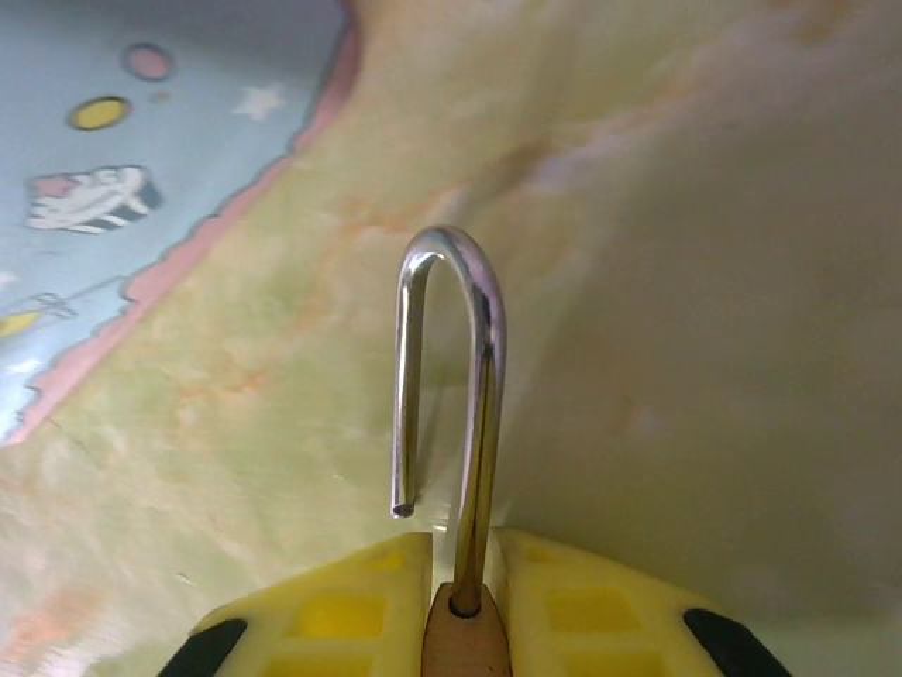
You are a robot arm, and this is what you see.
What do the fingertips have to move, sideways, up/down and forward/back, to reach the padlock at pixel x=479, y=452? (in mm) No need to be exact. Return JSON. Use signs: + is right and up and forward. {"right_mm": 2, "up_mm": 28, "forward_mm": -10}
how much do we translate the arm in the plane perpendicular to the gripper's axis to target the shackle at pixel x=451, y=244
(in mm) No need to be exact. Return JSON. Use signs: + is right and up. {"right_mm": -2, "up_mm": 53}
